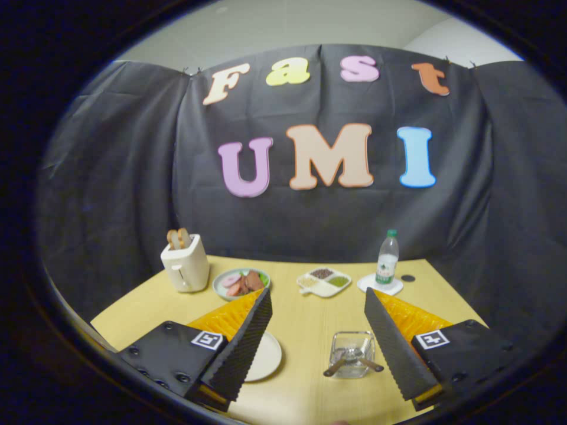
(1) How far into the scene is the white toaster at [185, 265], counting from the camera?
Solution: 56.9 centimeters
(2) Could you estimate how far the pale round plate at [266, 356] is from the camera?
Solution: 31.2 centimeters
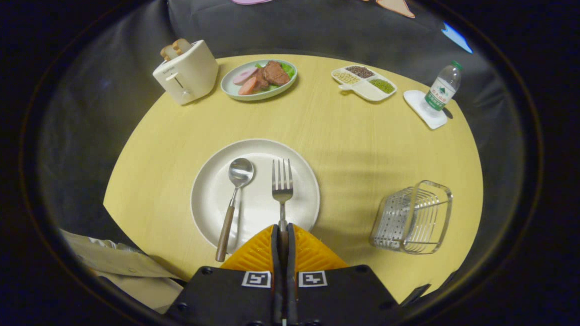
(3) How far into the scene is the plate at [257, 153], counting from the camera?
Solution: 29.0 centimeters
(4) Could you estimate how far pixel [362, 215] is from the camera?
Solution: 23.6 centimeters
